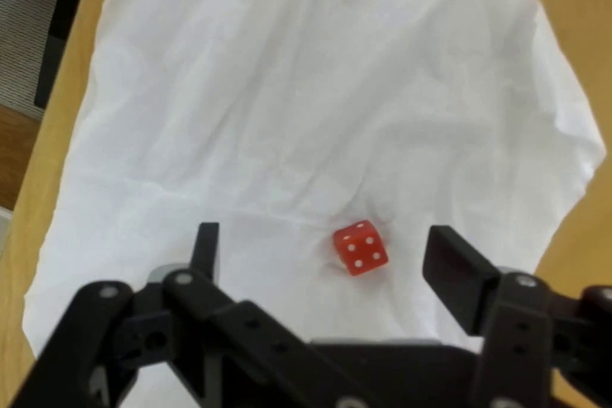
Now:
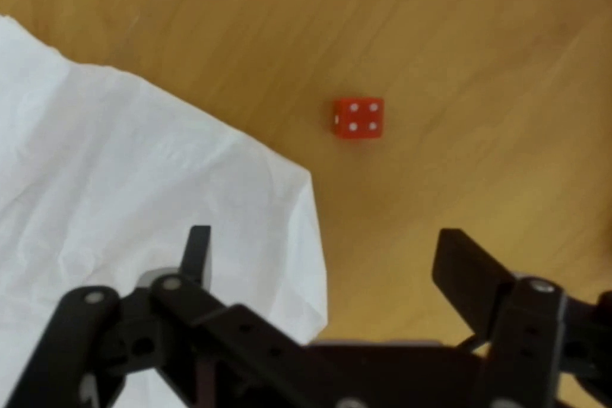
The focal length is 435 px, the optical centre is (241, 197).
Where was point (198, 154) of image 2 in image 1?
[410, 7]
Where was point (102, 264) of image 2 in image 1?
[328, 155]
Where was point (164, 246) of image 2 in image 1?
[394, 120]
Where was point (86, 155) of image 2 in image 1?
[294, 42]
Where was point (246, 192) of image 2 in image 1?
[470, 37]
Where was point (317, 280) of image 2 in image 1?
[581, 108]
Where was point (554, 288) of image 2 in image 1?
on the gripper
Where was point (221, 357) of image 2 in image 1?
on the gripper
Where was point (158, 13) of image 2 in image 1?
out of view
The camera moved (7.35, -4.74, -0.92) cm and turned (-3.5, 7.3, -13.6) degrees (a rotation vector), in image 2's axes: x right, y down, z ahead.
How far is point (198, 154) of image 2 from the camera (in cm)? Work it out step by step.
In image 1: (410, 7)
Lens distortion: small
Corrected for the turn = (410, 7) rotated by (3.5, -7.3, 13.6) degrees = (394, 23)
Shift in x = 394 - 198 = 196 px
Pixels from centre = 394 - 241 = 153 px
Depth = (focal length × move right - pixels from centre × move ahead) / shift = (435 × 7.35 - 153 × (-0.92)) / 196 = (3197.25 - (-140.76)) / 196 = 3338.01 / 196 = 17.0 cm
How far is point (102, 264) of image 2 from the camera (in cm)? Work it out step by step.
In image 1: (328, 155)
Lens distortion: small
Corrected for the turn = (328, 155) rotated by (3.5, -7.3, 13.6) degrees = (283, 144)
Shift in x = 283 - 102 = 181 px
Pixels from centre = 283 - 241 = 42 px
Depth = (focal length × move right - pixels from centre × move ahead) / shift = (435 × 7.35 - 42 × (-0.92)) / 181 = (3197.25 - (-38.64)) / 181 = 3235.89 / 181 = 17.9 cm
